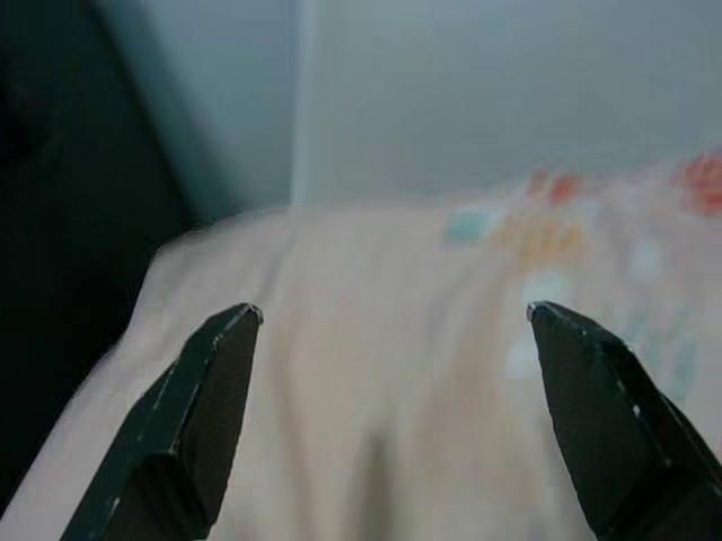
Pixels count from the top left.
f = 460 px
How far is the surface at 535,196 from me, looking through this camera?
35.0 centimeters
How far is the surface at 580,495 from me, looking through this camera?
9.0 centimeters
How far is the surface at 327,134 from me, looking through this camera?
39.7 centimeters
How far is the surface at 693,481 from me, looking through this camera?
6.5 centimeters
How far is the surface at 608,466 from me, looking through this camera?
7.8 centimeters
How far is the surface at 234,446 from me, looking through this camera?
9.4 centimeters
